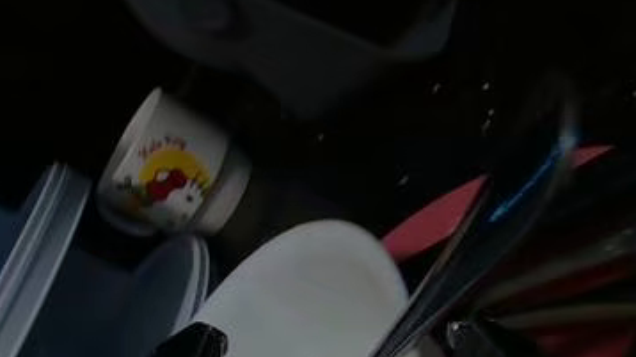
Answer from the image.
The true width of the small printed cup is 8.6 cm.
